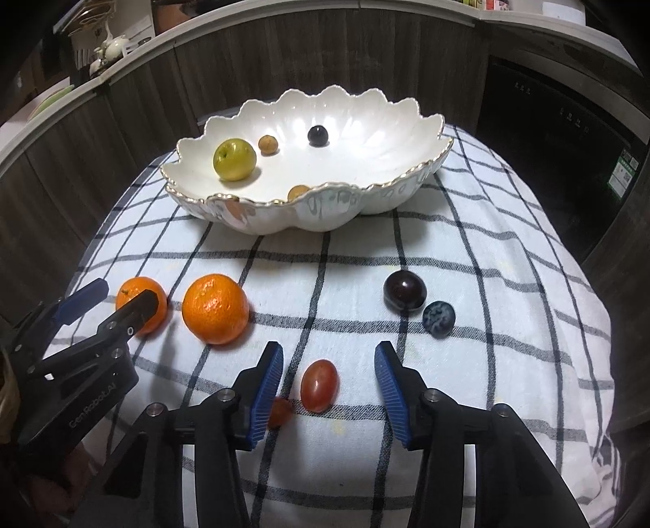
Am I right that the red cherry tomato @ (319, 386) is wider than 4 cm? (Y/N)
N
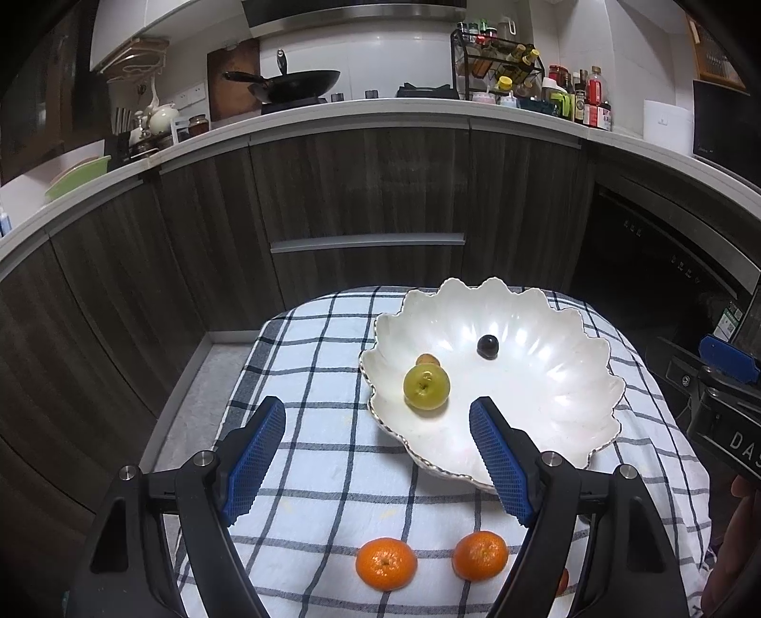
Am I right that the green apple @ (426, 382) is wider than 2 cm? (Y/N)
Y
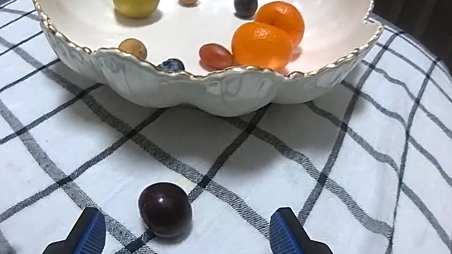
Am I right that the dark round plum @ (164, 207) is wider than 5 cm? (Y/N)
N
